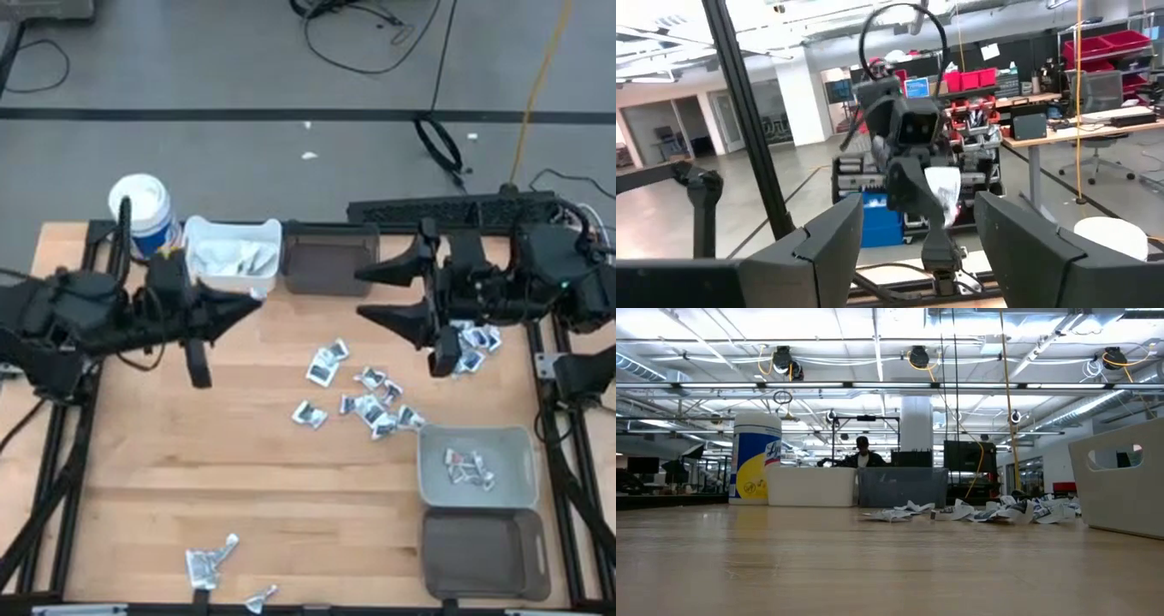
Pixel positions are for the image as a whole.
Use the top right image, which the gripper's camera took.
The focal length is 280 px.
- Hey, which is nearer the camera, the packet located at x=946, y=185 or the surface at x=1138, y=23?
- In the depth comparison of the packet located at x=946, y=185 and the surface at x=1138, y=23, the closer one is the packet located at x=946, y=185.
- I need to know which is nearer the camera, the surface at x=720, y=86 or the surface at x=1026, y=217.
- Between the surface at x=720, y=86 and the surface at x=1026, y=217, the one that comes first in depth is the surface at x=1026, y=217.
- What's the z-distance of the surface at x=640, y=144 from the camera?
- The surface at x=640, y=144 has a depth from the camera of 16.3 feet.
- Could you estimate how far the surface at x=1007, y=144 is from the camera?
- From the look of it, the surface at x=1007, y=144 is 7.3 feet from the camera.
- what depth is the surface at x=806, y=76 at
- In camera coordinates, the surface at x=806, y=76 has a depth of 17.6 feet.
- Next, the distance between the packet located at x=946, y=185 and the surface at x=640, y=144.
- The packet located at x=946, y=185 and the surface at x=640, y=144 sit about 21.7 feet from each other.
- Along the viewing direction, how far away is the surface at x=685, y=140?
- Relative to the camera, the surface at x=685, y=140 sits at a depth of 16.7 feet.
